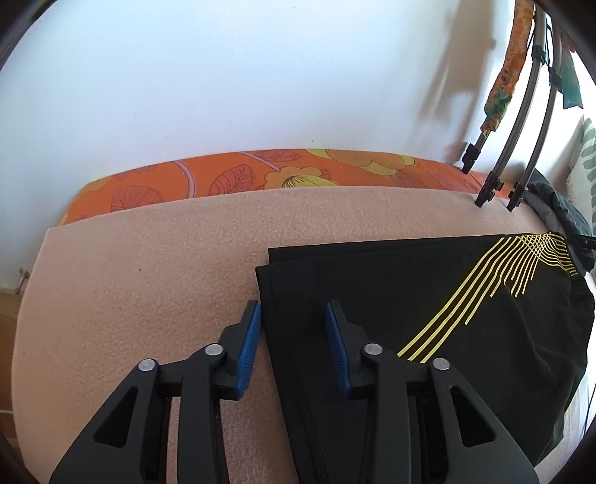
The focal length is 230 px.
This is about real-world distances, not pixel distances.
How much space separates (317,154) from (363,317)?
20.2 cm

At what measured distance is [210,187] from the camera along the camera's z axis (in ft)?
0.680

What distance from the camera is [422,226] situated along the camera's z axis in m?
0.184

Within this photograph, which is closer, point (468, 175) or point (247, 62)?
point (247, 62)

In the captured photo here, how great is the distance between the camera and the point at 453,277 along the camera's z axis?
139mm

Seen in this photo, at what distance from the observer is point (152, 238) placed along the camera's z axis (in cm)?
15.6

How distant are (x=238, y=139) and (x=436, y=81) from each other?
270 millimetres

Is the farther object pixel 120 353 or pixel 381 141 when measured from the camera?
pixel 381 141

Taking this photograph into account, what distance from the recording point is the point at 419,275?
0.137 m

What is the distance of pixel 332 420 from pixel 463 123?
1.325 ft

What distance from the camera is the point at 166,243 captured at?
15.5 centimetres

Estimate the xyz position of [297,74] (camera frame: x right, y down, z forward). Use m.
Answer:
(0.005, -0.180, 0.191)

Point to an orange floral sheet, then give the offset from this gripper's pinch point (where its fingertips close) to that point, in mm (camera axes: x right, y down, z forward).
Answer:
(242,175), offset (-50, -106, 90)

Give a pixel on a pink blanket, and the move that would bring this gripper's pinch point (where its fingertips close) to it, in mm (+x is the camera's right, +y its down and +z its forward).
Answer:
[149,261], offset (-104, -24, 12)

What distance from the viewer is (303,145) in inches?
10.27

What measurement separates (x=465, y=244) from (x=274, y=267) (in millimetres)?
167

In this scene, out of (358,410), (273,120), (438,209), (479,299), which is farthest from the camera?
(273,120)

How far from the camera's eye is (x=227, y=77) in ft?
0.592

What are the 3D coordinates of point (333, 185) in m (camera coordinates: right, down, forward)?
(0.039, -0.057, 0.210)
